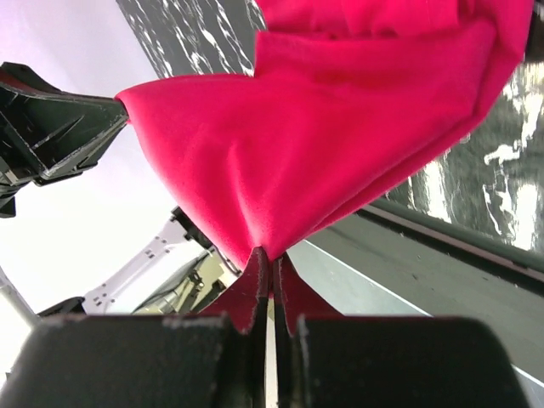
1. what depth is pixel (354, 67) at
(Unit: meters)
0.220 meters
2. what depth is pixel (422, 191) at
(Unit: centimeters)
28.5 centimeters
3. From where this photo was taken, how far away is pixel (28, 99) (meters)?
0.252 meters
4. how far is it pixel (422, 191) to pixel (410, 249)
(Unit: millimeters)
89 millimeters
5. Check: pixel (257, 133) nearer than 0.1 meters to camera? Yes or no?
no
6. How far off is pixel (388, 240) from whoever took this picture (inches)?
14.7 inches
